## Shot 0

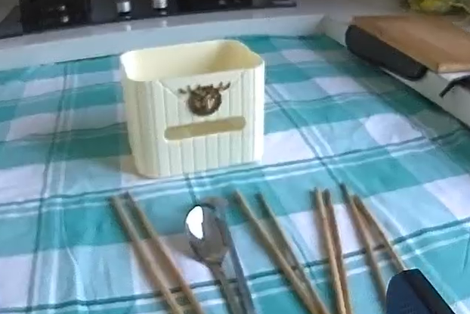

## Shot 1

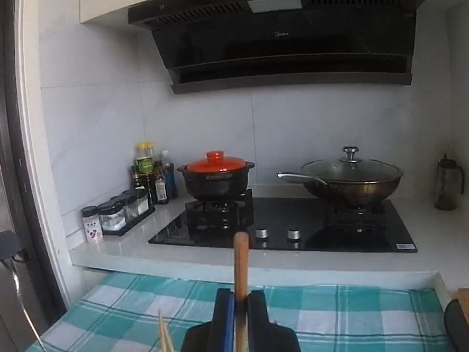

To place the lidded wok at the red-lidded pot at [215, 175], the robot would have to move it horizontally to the left in the image.
